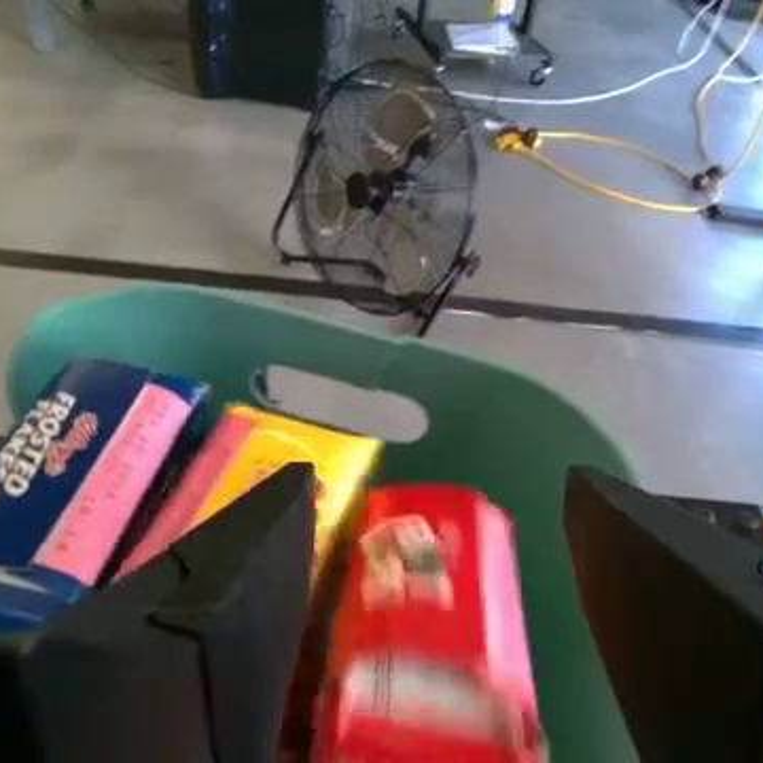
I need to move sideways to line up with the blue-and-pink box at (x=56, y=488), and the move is 8.2cm left.
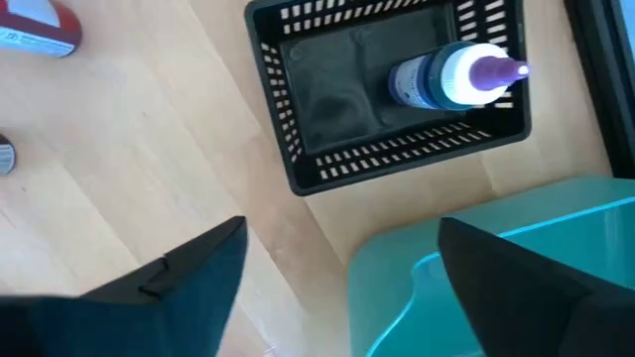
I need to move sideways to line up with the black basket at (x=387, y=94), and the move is 4.2cm right.
